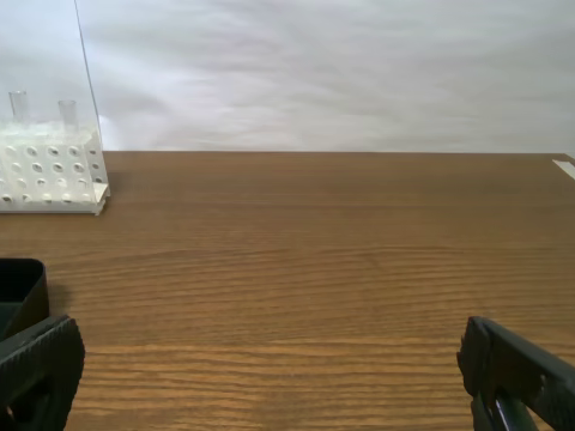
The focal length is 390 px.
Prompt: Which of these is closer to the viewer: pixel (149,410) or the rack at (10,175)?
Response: Pixel (149,410) is closest.

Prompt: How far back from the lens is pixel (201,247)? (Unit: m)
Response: Depth: 0.409 metres.

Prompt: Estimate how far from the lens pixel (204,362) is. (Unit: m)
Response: Approximately 0.288 metres.

